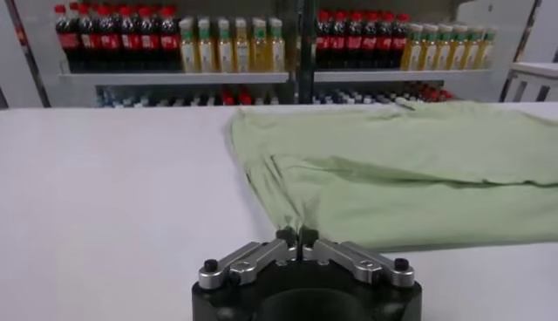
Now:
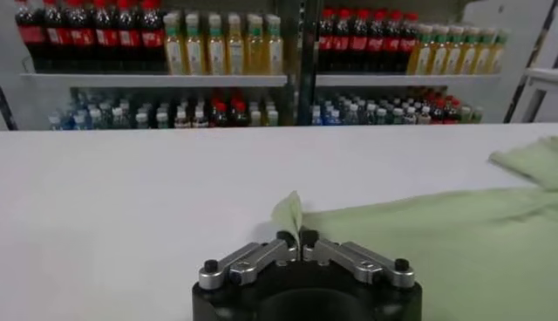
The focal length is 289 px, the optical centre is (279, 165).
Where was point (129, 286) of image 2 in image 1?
[165, 187]
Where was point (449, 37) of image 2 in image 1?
[439, 36]
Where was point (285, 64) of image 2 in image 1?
[286, 62]
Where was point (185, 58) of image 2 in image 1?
[197, 58]
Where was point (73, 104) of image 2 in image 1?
[100, 101]
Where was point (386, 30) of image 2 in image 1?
[379, 29]
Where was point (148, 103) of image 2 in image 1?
[165, 99]
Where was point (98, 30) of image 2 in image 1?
[123, 35]
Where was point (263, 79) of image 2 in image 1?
[267, 76]
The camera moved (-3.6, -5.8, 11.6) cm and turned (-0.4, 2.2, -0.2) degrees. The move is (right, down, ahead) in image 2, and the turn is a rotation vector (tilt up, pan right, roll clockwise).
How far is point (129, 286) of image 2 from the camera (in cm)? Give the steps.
Match in image 1: (165, 187)
Lens distortion: small
Without the rotation = (165, 187) rotated by (0.4, -2.2, 0.2) degrees = (152, 185)
Parallax in y = 185 − 286 = -101 px
Pixels from centre = 185 − 165 = 20 px
Depth = (focal length × move down − pixels from centre × move ahead) ÷ parallax = (289 × (-5.8) − 20 × 11.6) ÷ (-101) = (-1676.2 − 232) ÷ (-101) = -1908.2 ÷ (-101) = 18.9 cm
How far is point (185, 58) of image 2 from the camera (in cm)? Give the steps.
Match in image 1: (197, 58)
Lens distortion: small
Without the rotation = (197, 58) rotated by (0.4, -2.2, 0.2) degrees = (185, 54)
Parallax in y = 54 − 58 = -4 px, too small to triangulate
Depth by eye ≈ 101.6 cm
